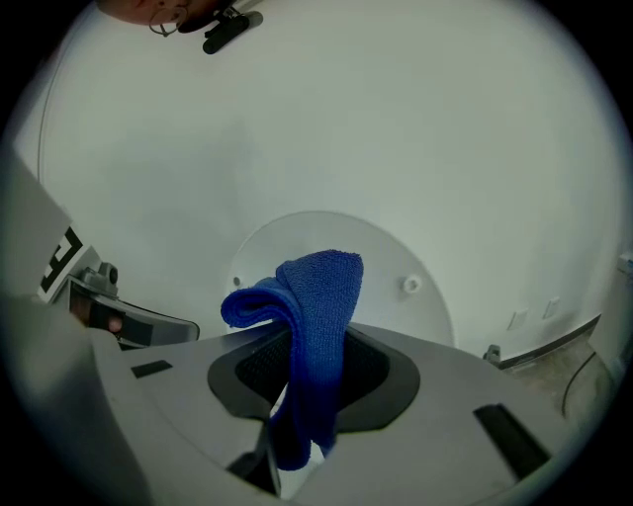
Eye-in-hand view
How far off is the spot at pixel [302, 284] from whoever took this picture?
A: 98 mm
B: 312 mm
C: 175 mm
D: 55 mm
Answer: A
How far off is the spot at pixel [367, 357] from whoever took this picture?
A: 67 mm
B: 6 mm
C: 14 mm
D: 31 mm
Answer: A
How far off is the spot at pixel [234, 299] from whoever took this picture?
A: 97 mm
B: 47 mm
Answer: A
